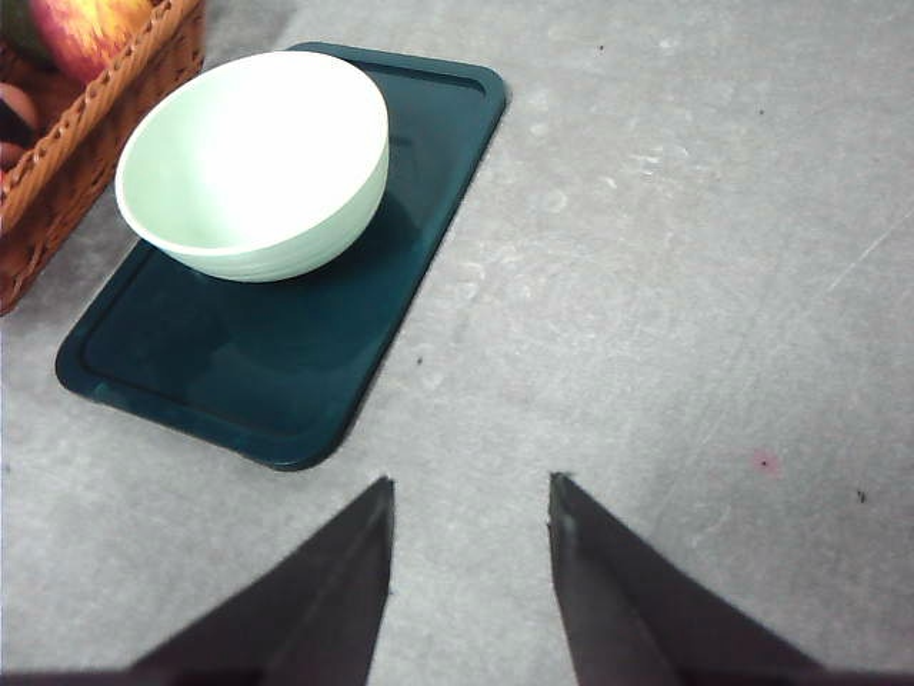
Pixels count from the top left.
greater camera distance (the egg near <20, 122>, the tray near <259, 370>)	the egg
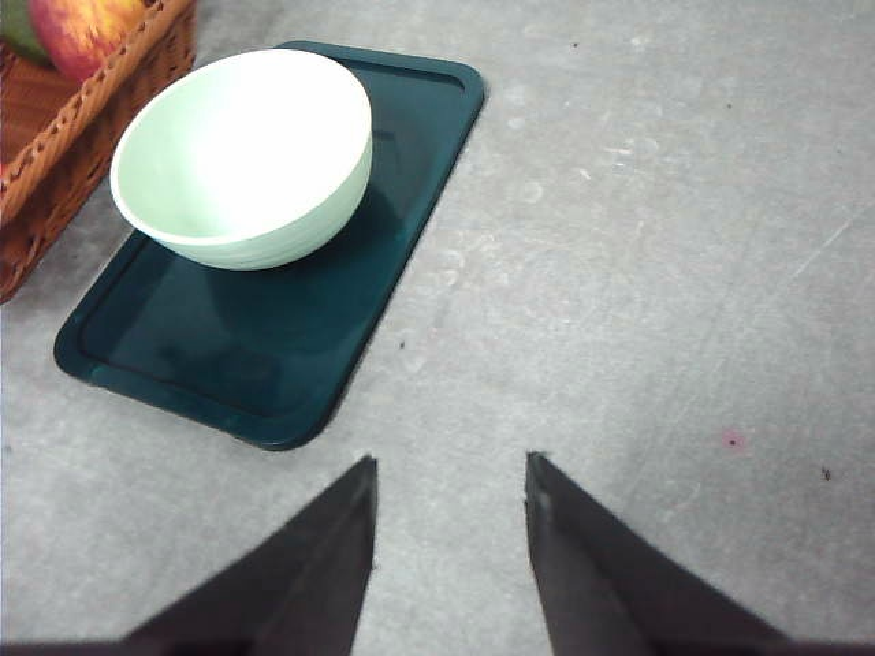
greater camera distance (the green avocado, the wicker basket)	the green avocado
